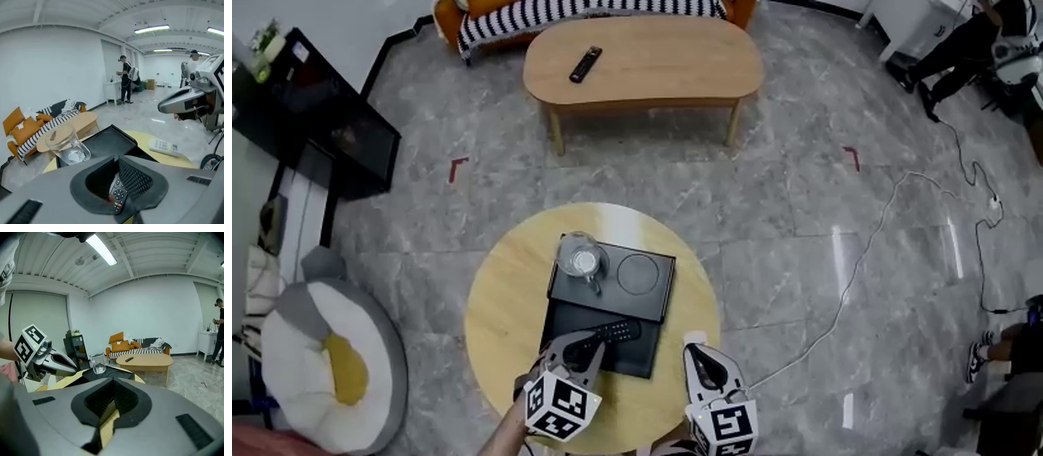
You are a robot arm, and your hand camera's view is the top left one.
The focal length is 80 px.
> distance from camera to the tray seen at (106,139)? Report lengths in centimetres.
Close to 26.1 centimetres.
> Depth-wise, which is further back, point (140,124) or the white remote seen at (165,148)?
Point (140,124) is deeper.
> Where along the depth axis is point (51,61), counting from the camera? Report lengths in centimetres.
Estimated at 147.5 centimetres.
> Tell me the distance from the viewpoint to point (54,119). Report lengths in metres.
I'd estimate 1.492 metres.
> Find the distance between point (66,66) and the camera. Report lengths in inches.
70.6 inches or so.
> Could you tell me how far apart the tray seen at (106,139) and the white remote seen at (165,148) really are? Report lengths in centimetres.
It comes to 22.2 centimetres.
